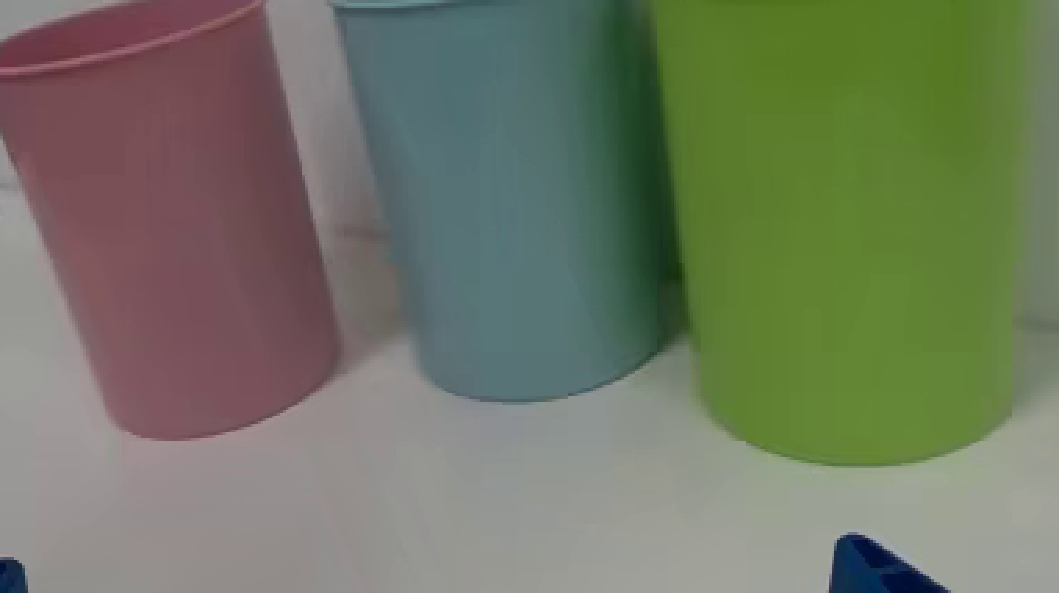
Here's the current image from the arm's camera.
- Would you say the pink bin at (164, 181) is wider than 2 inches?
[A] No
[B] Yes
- B
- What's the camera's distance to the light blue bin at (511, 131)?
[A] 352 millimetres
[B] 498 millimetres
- B
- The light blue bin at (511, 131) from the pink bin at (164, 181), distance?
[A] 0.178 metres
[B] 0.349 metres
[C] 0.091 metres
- A
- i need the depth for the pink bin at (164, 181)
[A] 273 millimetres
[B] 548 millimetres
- B
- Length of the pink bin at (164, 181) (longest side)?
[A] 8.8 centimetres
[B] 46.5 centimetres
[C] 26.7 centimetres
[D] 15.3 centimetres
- C
